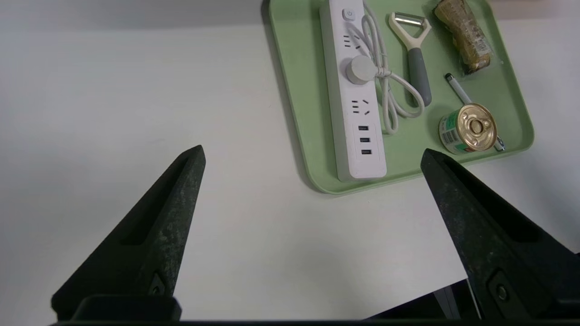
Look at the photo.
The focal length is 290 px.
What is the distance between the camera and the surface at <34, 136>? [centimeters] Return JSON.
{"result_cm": 26.6}

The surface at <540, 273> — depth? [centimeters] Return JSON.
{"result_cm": 6.8}

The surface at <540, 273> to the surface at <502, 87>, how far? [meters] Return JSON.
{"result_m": 0.502}

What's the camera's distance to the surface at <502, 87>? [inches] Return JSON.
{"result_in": 18.1}

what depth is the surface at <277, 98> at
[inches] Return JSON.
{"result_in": 13.6}

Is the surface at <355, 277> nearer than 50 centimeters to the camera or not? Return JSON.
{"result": true}

